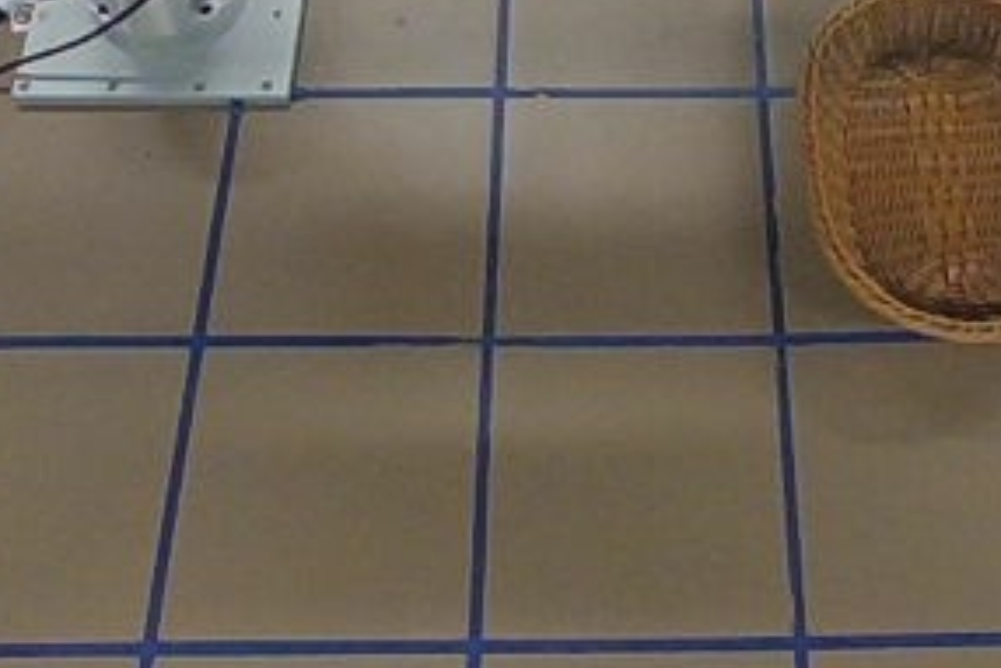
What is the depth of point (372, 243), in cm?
111.0
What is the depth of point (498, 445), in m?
1.02
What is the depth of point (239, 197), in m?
1.13
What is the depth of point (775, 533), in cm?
98.2
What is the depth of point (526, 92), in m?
1.18
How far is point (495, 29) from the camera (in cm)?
121.7
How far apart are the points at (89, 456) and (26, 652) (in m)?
0.15
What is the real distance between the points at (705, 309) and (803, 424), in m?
0.12
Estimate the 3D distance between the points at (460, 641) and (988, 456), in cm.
43.0
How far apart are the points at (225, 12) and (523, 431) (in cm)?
48.9
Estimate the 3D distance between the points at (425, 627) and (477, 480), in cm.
11.4
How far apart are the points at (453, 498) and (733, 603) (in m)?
0.23
